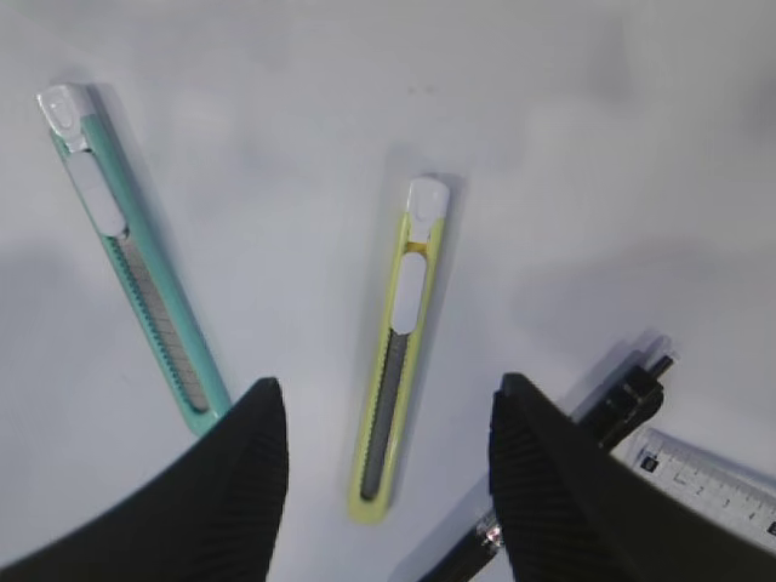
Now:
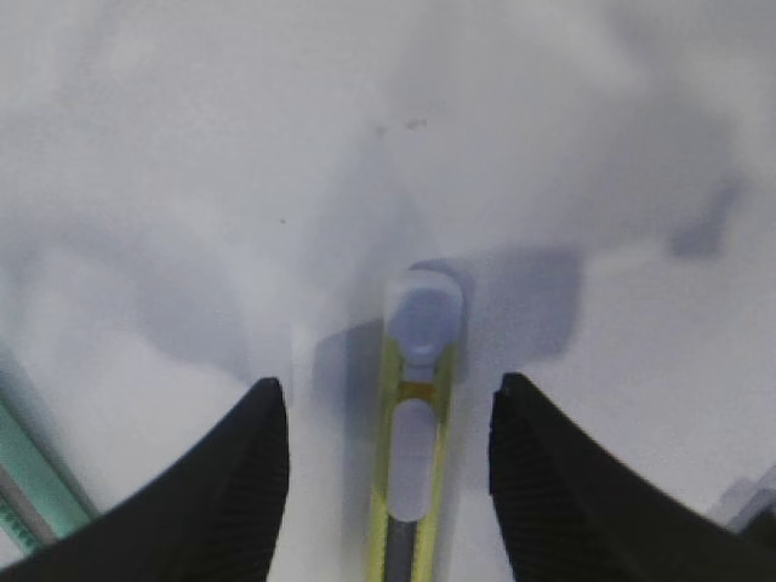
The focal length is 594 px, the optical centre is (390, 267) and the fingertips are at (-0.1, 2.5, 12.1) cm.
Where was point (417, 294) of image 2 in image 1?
[422, 186]
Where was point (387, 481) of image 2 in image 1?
[392, 306]
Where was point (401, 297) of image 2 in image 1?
[412, 188]
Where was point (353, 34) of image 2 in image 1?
out of view
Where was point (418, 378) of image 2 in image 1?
[418, 240]
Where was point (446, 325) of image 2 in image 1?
[438, 209]
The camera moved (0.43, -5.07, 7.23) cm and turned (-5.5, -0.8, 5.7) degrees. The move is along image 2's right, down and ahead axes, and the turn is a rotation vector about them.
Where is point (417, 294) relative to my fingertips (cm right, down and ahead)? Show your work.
Same point in image 1: (422, 186)
Lens distortion: small
Without the rotation = (422, 186) rotated by (5.5, 0.8, -5.7) degrees = (420, 124)
Parallax in y = 124 - 294 = -170 px
Pixels from centre = 124 - 267 = -143 px
Depth = (focal length * move down - pixels from centre * move ahead) / parallax = (594 * (-5.07) - (-143) * 7.23) / (-170) = (-3011.58 - (-1033.89)) / (-170) = -1977.69 / (-170) = 11.6 cm
Right of the camera = (x - centre x) * depth / focal length = (417 - 390) * 11.6 / 594 = 0.5 cm
Down from the camera = (y - centre y) * depth / focal length = (294 - 267) * 11.6 / 594 = 0.5 cm
Offset = (right, down, depth) - fingertips = (0.5, 0.5, 11.6) - (-0.1, 2.5, 12.1) = (0.6, -2.0, -0.5) cm
Between the fingers? no
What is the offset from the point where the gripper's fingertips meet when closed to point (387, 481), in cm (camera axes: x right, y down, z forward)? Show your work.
Same point in image 1: (392, 306)
Lens distortion: small
Without the rotation = (392, 306) rotated by (5.5, 0.8, -5.7) degrees = (401, 248)
Parallax in y = 248 - 481 = -233 px
Pixels from centre = 248 - 267 = -19 px
Depth = (focal length * move down - pixels from centre * move ahead) / parallax = (594 * (-5.07) - (-19) * 7.23) / (-233) = (-3011.58 - (-137.37)) / (-233) = -2874.21 / (-233) = 12.3 cm
Right of the camera = (x - centre x) * depth / focal length = (387 - 390) * 12.3 / 594 = -0.1 cm
Down from the camera = (y - centre y) * depth / focal length = (481 - 267) * 12.3 / 594 = 4.4 cm
Offset = (right, down, depth) - fingertips = (-0.1, 4.4, 12.3) - (-0.1, 2.5, 12.1) = (0.0, 1.9, 0.2) cm
Between the fingers? maybe
